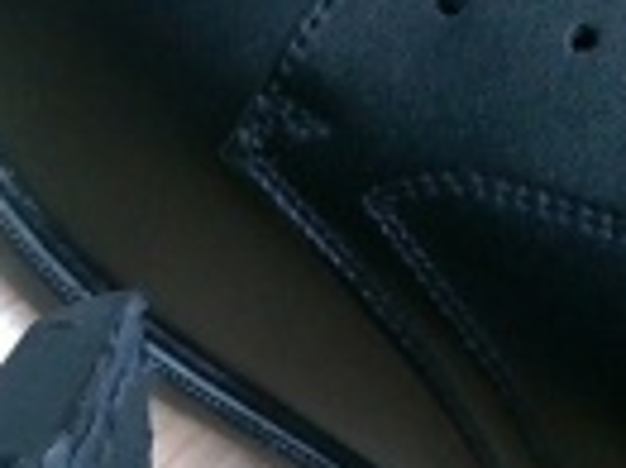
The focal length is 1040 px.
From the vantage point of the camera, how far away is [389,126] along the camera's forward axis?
13.1cm

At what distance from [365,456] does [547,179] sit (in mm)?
55

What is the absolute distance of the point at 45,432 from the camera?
75 mm

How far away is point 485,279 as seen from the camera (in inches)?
4.97

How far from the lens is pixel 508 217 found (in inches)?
4.91

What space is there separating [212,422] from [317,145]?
6.7 centimetres

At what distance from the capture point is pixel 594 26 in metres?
0.125

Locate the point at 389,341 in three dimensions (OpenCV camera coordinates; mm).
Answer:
(10, 14, 136)

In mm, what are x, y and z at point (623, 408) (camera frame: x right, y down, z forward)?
(34, 19, 113)

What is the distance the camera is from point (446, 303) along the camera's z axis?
5.08 inches

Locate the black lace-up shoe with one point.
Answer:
[537,164]

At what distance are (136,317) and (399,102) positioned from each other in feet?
0.155

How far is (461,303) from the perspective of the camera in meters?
0.128

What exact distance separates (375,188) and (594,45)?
31 millimetres

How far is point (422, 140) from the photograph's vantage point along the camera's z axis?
12.9cm
